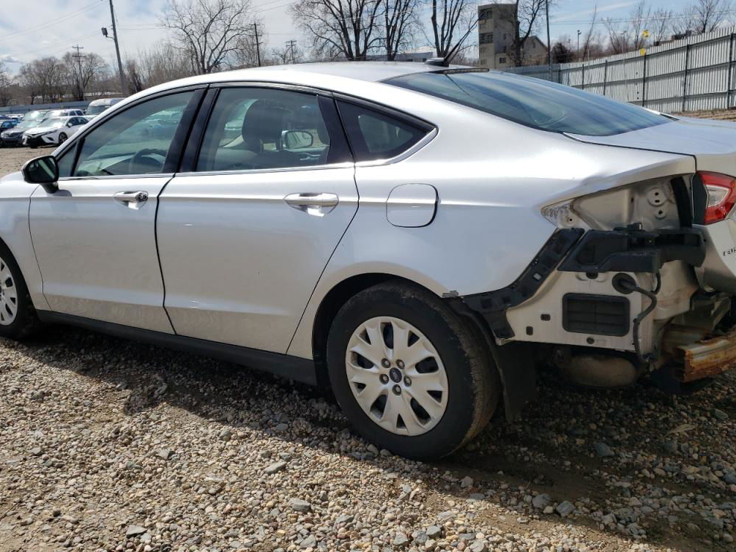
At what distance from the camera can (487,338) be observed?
9.10ft

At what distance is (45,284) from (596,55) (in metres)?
80.5

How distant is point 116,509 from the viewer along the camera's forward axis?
114 inches

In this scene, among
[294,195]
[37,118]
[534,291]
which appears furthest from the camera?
[37,118]

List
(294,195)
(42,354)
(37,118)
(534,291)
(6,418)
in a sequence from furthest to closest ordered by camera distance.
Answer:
(37,118)
(42,354)
(6,418)
(294,195)
(534,291)

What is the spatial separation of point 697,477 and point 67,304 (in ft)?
11.7

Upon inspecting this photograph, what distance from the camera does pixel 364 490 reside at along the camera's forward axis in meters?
2.93

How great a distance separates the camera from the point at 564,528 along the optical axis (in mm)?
2640

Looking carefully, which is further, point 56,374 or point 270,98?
point 56,374

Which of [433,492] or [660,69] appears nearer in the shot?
[433,492]

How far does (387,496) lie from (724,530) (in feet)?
4.07

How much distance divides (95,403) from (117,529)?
4.30ft

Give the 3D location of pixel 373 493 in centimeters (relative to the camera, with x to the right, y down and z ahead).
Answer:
(2, 89, 290)

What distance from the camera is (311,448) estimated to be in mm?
3293

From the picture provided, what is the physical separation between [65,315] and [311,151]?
7.25 feet

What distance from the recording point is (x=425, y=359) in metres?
2.88

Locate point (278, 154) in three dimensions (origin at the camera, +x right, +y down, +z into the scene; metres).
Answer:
(-0.43, -0.58, 3.37)

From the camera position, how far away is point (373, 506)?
282 cm

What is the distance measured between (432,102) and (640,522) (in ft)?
6.02

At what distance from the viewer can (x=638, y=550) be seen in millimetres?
2501

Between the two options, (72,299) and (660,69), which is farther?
(660,69)

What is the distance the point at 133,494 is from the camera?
301 centimetres

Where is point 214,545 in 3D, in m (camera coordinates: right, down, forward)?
(-0.57, 1.00, 2.65)
